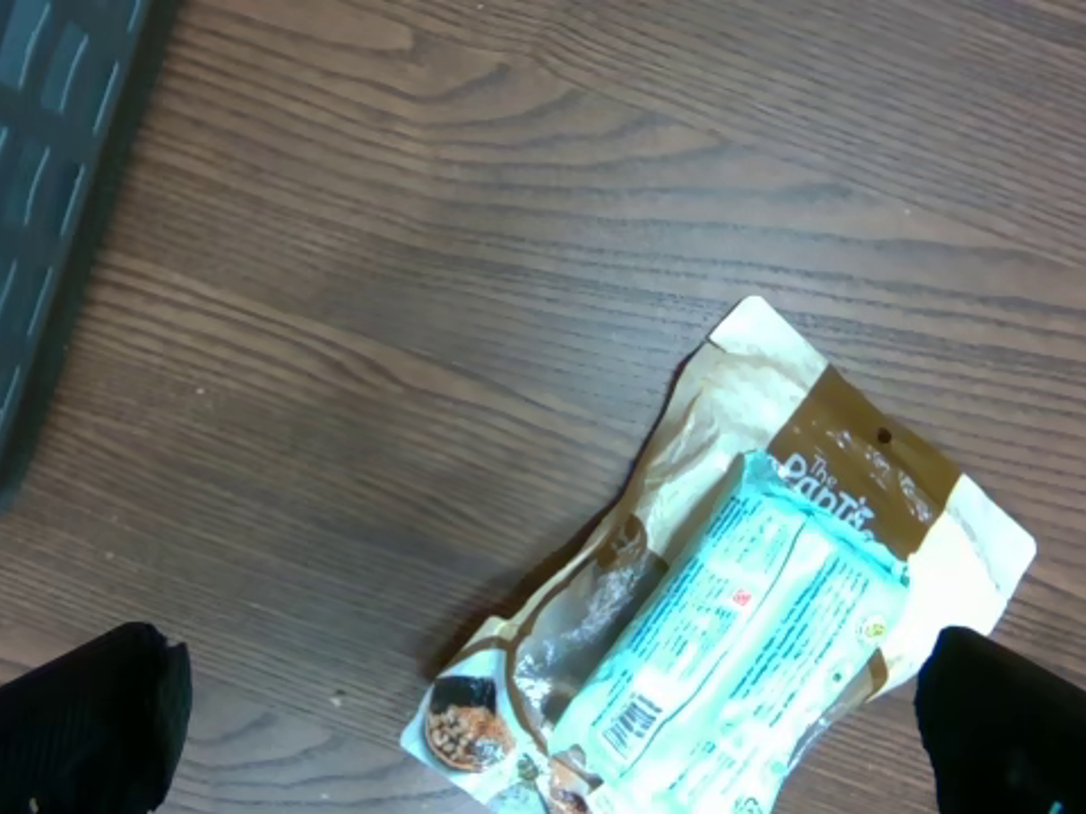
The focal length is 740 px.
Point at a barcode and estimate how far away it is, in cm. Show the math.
Pixel: (632, 724)
Opposite edges: (614, 749), (650, 702)
Span in pixels = sqrt((650 - 614)^2 + (749 - 702)^2) = 59 px
True span ≈ 2.2 cm
Depth = focal length * true span / span in pixels = 740 * 2.2 / 59 = 27.6 cm
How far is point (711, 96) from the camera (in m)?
0.293
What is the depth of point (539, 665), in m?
0.274
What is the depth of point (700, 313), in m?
0.298
